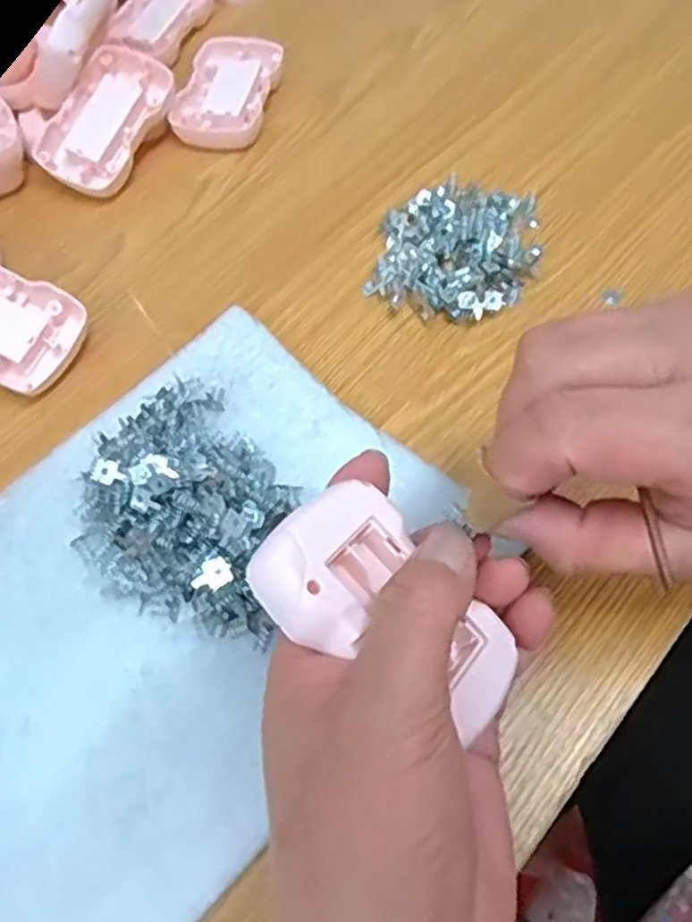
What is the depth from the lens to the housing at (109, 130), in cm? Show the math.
Opposite edges: (145, 53), (53, 177)
Real size across the view ≈ 9.2 cm
Size in pixels = √((145 − 53)² + (177 − 53)²) = 154 px
Focal length ≈ 720 px
Distance from the camera = focal length × real size ÷ size in pixels = 720 × 9.2 ÷ 154 = 43.0 cm
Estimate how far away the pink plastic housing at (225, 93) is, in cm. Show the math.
Opposite edges: (247, 37), (204, 149)
Real size across the view ≈ 7.5 cm
Size in pixels = √((247 − 204)² + (149 − 37)²) = 120 px
Distance from the camera = focal length × real size ÷ size in pixels = 720 × 7.5 ÷ 120 = 45.0 cm
